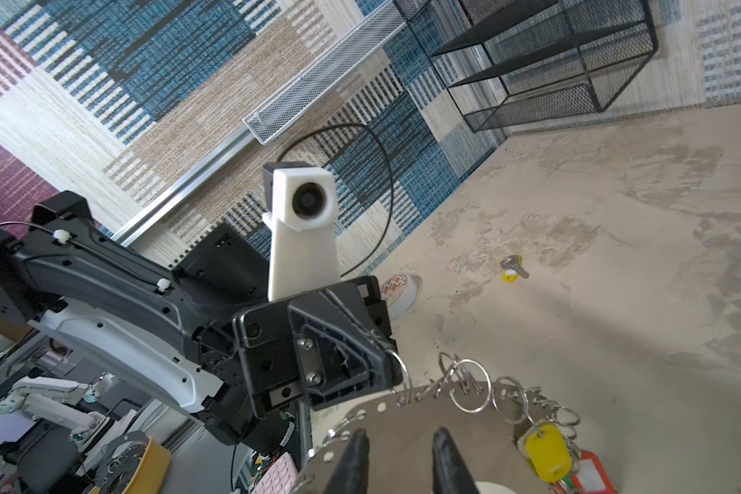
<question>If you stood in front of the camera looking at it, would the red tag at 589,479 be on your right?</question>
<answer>no</answer>
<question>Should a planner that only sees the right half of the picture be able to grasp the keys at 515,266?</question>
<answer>yes</answer>
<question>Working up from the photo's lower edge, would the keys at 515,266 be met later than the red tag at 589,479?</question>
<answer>yes</answer>
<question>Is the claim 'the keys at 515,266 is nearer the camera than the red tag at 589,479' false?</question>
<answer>yes</answer>
